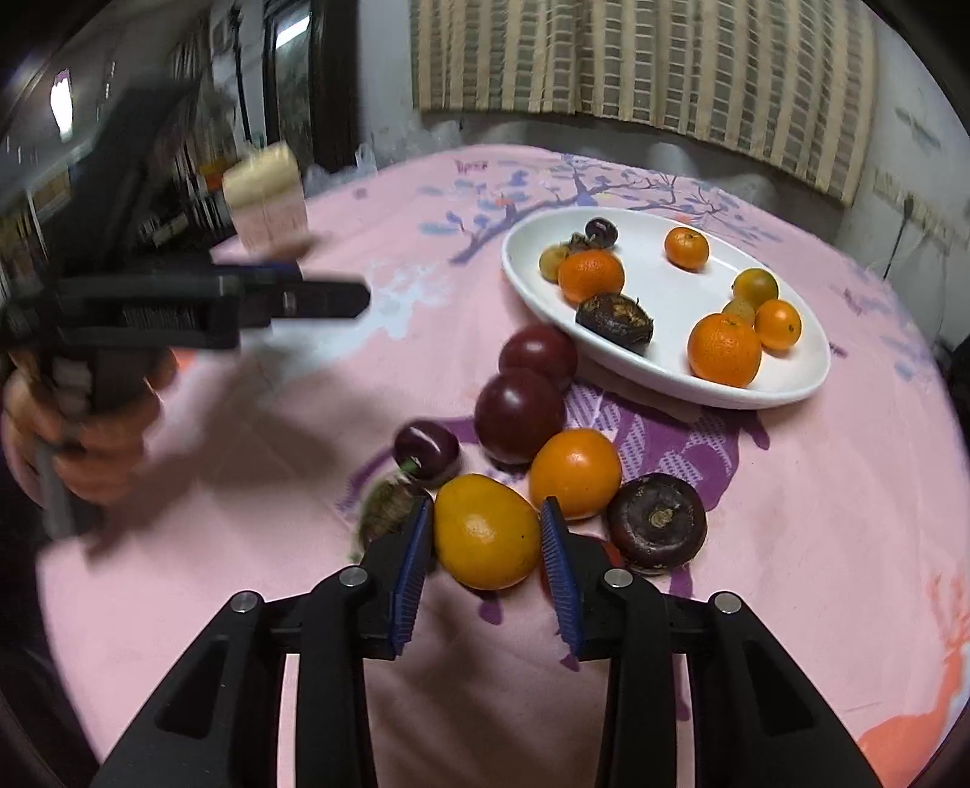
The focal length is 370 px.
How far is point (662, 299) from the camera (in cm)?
25.2
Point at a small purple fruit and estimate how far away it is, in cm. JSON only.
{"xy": [426, 451], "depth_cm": 15.0}
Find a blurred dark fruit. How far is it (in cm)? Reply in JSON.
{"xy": [388, 514], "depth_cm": 13.3}
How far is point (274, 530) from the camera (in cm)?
14.3
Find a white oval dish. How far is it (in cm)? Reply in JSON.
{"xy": [666, 302], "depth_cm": 24.9}
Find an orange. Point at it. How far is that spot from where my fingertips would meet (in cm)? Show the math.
Where the fingertips would meet: at (490, 516), depth ≈ 12.9 cm
Orange: at (575, 473), depth ≈ 13.2 cm
Forward = object depth - fingertip depth = 13.2 - 12.9 = 0.3 cm
Right of the fingertips ≈ 3.1 cm
Down from the fingertips ≈ -1.5 cm
Distance = sqrt(forward^2 + right^2 + down^2) = sqrt(0.3^2 + 3.1^2 + (-1.5)^2) = 3.5 cm
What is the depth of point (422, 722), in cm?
9.4
